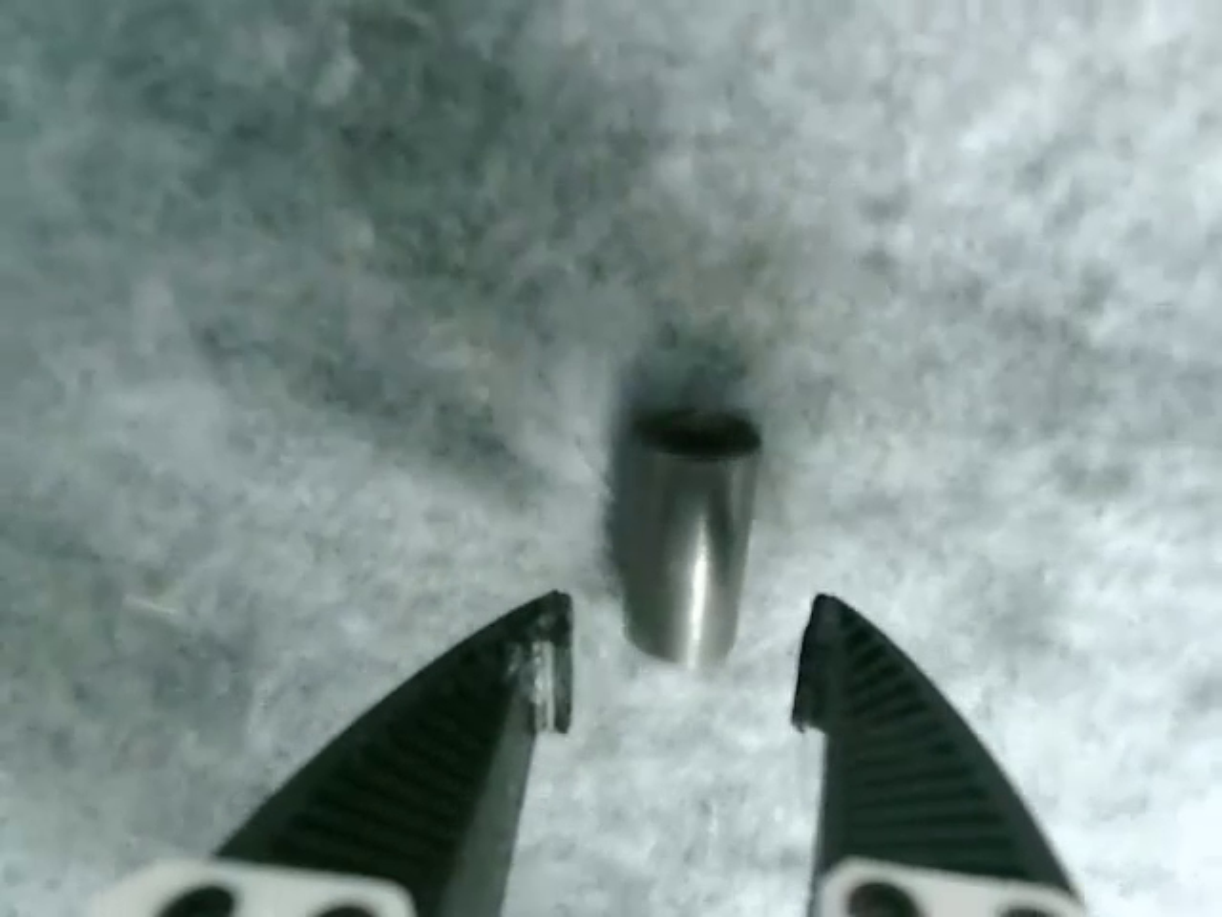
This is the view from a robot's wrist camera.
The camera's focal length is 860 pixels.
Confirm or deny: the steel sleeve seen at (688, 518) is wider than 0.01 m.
Yes.
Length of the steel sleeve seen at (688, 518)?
0.038 m.
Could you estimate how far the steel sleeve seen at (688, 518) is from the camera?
0.121 m.
